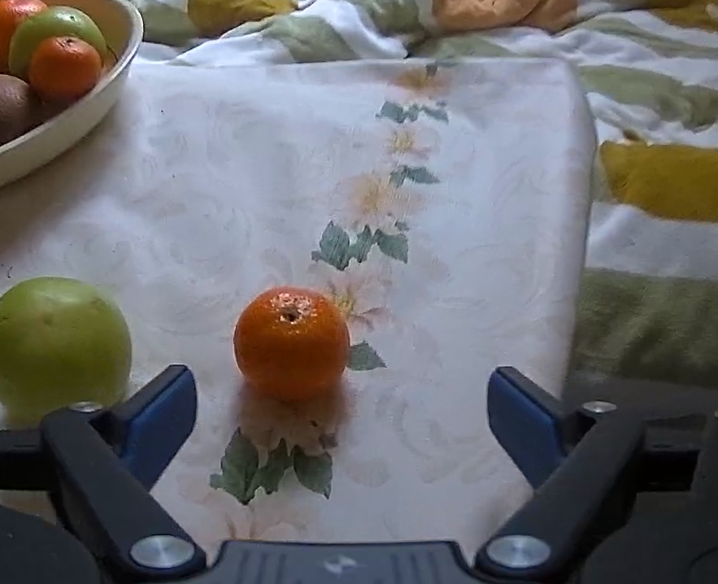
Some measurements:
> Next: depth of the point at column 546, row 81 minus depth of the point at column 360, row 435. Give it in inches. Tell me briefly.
The point at column 546, row 81 sits 4.1 inches further back.
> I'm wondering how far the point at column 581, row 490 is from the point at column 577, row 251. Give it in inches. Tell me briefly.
About 6.4 inches apart.
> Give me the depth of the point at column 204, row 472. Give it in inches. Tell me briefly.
Approximately 7.0 inches.
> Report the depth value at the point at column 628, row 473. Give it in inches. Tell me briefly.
I'd estimate 3.1 inches.
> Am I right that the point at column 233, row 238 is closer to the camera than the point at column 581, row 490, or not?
no
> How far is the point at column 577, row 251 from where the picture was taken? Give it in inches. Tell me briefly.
Close to 8.7 inches.
